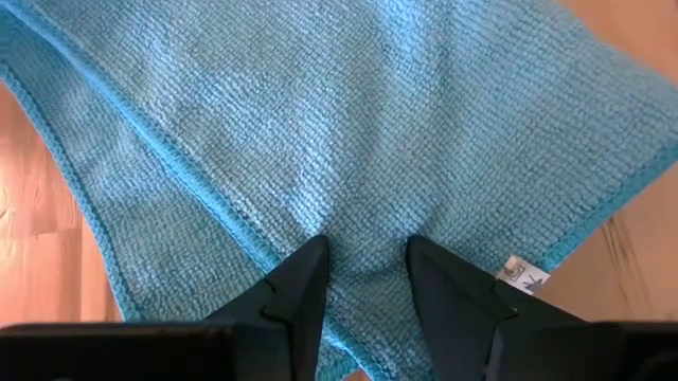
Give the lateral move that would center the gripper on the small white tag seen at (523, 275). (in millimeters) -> Right by 41 millimeters.
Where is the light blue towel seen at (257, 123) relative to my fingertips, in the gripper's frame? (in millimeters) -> Left by 38 millimeters / up by 39 millimeters / forward by 17 millimeters.
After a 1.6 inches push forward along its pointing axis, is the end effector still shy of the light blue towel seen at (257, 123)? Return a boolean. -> False
